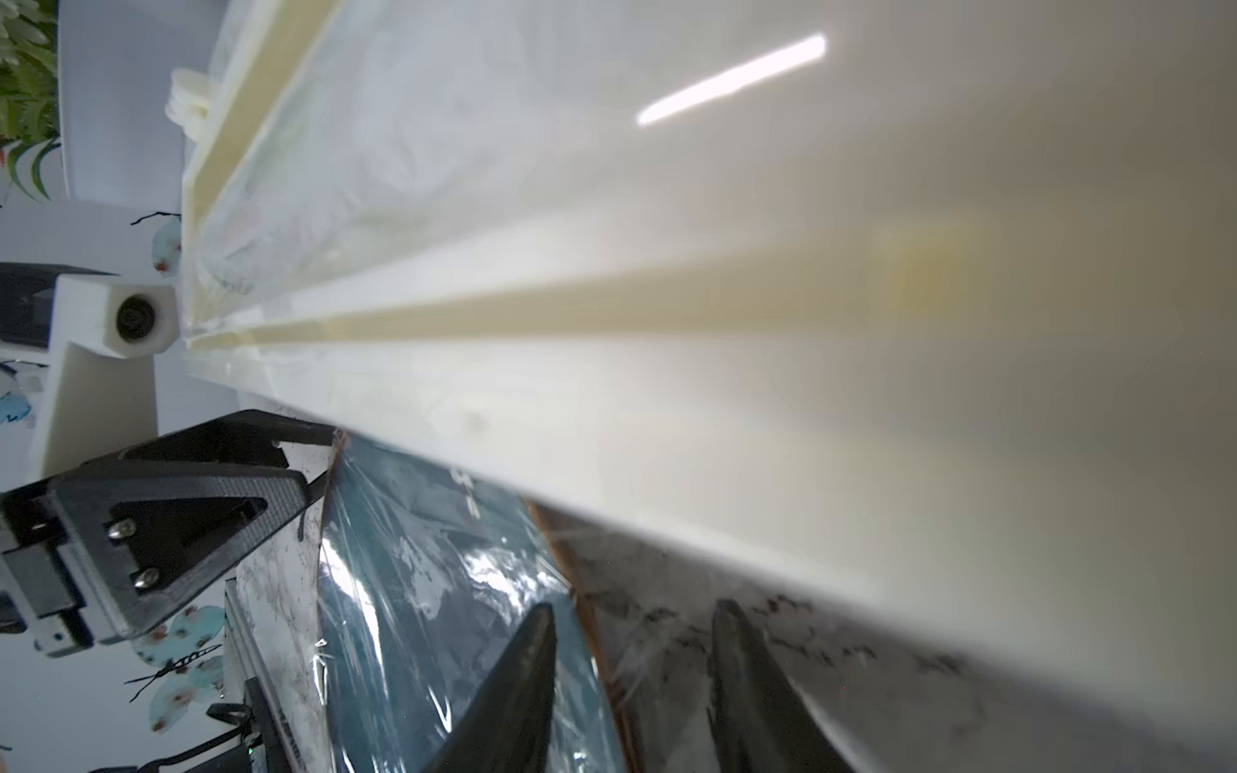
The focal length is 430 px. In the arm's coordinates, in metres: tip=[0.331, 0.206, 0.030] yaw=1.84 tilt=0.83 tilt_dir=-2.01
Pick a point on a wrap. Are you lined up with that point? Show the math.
Wrap: at (642, 663)
Going straight down, the gripper lands at: (678, 596)
Gap right in the picture: about -0.012 m
Gap up in the picture: about -0.022 m
Picture right, in the arm's axes = (cos(yaw), sin(yaw)) = (cos(1.84), sin(1.84)) = (-0.266, 0.964)
Picture up, in the arm's axes = (-sin(yaw), cos(yaw)) = (-0.964, -0.266)
Move = gap right * picture right + gap up * picture up = -0.012 * (-0.266, 0.964) + (-0.022) * (-0.964, -0.266) = (0.024, -0.006) m
Goal = tip + move = (0.331, 0.206) + (0.024, -0.006) = (0.355, 0.200) m
Length of the move = sqrt(0.024^2 + (-0.006)^2) = 0.025 m
Lined up (within 0.02 m)? 0.025 >= 0.02, so no
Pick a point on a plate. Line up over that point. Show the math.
Plate: at (428, 569)
Going straight down, the gripper lands at: (678, 596)
Gap right in the picture: about -0.101 m
Gap up in the picture: about -0.014 m (as if seen from straight overhead; perspective puts the point's pixel above the landing spot)
Picture right, in the arm's axes = (cos(yaw), sin(yaw)) = (cos(1.84), sin(1.84)) = (-0.266, 0.964)
Picture up, in the arm's axes = (-sin(yaw), cos(yaw)) = (-0.964, -0.266)
Move = gap right * picture right + gap up * picture up = -0.101 * (-0.266, 0.964) + (-0.014) * (-0.964, -0.266) = (0.040, -0.094) m
Goal = tip + move = (0.331, 0.206) + (0.040, -0.094) = (0.371, 0.112) m
Length of the move = sqrt(0.040^2 + (-0.094)^2) = 0.102 m
Lined up already (within 0.02 m)? 0.102 >= 0.02, so no
